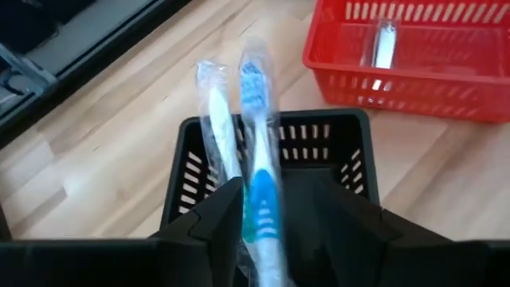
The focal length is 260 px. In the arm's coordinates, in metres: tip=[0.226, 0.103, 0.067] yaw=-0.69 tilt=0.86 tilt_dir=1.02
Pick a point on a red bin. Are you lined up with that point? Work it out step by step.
Red bin: at (445, 80)
Spot straight below the gripper: (291, 227)
Gap right in the image ≈ 0.095 m
Gap up in the image ≈ 0.068 m
Image right, in the arm's axes = (cos(yaw), sin(yaw)) = (cos(-0.69), sin(-0.69)) = (0.771, -0.637)
Image up, in the arm's axes = (-sin(yaw), cos(yaw)) = (0.637, 0.771)
Move = gap right × image right + gap up × image up = 0.095 × (0.771, -0.637) + 0.068 × (0.637, 0.771) = (0.117, -0.008) m
Goal = tip + move = (0.226, 0.103) + (0.117, -0.008) = (0.343, 0.095) m
Distance to move = √(0.117² + (-0.008)²) = 0.117 m
Lined up (within 0.02 m)? 0.117 ≥ 0.02, so no
